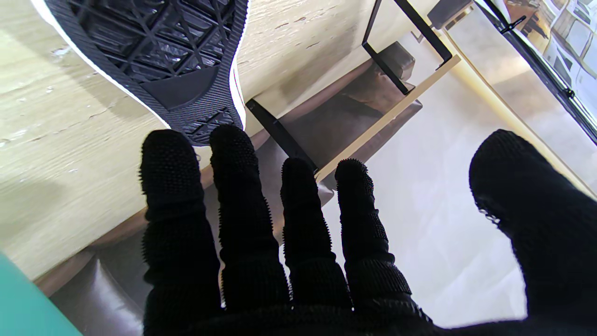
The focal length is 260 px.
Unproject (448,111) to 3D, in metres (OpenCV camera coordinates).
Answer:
(0.436, -0.165, 0.772)

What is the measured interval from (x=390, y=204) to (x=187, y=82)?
539 mm

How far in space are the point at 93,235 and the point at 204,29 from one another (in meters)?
0.432

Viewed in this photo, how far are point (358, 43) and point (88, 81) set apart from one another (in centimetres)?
49.6

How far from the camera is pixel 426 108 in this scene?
742 millimetres

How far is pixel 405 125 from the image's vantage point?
27.19 inches

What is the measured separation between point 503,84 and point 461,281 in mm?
729

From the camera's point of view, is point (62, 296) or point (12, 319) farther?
point (62, 296)

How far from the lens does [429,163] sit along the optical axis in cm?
67.4

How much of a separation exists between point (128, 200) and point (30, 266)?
0.134m

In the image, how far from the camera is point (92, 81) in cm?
17.4

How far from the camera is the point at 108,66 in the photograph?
4.81 inches

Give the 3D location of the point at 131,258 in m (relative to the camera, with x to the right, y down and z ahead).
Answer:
(-0.300, 0.160, 0.438)

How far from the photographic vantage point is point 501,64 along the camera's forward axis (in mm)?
887

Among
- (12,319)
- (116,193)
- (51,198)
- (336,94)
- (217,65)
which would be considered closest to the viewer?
(217,65)

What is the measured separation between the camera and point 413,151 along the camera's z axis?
671mm

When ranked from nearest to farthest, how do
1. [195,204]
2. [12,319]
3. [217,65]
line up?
[195,204] < [217,65] < [12,319]

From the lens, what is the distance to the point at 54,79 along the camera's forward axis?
15.4 cm

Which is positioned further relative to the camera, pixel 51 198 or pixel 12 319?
pixel 51 198

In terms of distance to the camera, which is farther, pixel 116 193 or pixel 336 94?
pixel 336 94

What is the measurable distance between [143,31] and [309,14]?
239 mm

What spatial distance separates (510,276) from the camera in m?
0.627

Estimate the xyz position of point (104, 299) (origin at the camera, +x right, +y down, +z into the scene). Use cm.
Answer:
(-32.6, 21.8, 41.0)
